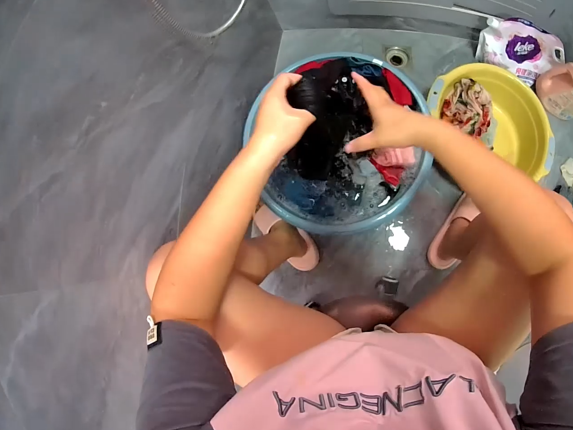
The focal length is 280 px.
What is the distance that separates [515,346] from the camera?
0.852 feet

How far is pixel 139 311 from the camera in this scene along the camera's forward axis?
38.6 centimetres

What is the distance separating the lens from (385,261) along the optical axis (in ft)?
2.438

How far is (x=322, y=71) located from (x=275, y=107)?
0.396m

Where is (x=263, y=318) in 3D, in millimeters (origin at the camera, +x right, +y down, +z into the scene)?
(-42, 173, 443)

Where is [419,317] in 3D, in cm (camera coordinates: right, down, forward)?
(23.4, 19.0, 43.6)

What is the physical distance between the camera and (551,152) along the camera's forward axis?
18.49 inches

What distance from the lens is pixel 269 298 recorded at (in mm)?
480

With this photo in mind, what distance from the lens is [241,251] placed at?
49.1cm

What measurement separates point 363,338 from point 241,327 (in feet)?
0.617

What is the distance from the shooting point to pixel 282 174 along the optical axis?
67.0 cm

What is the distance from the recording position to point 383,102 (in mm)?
353

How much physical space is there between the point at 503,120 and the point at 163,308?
96.9cm

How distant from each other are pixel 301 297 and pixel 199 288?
0.545 meters

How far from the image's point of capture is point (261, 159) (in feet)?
1.033

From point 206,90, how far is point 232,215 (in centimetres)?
35.6

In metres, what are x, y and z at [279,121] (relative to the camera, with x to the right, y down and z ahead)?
(-0.011, -0.109, 0.313)

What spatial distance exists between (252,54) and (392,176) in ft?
1.642
